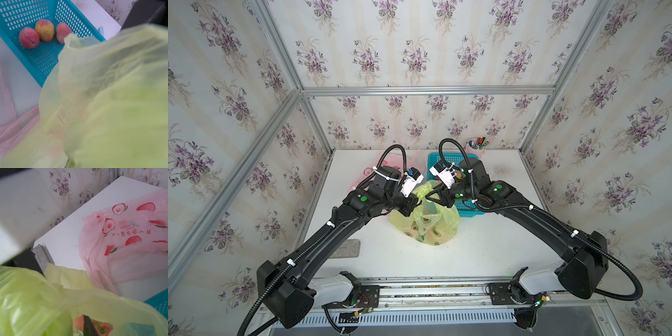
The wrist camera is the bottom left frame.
finger alignment to the pink plastic bag at pixel (145, 233): right by 273 mm, up by 3 mm
the pink plastic bag at pixel (145, 233) forward offset from the fingertips along the tool axis: 322 mm
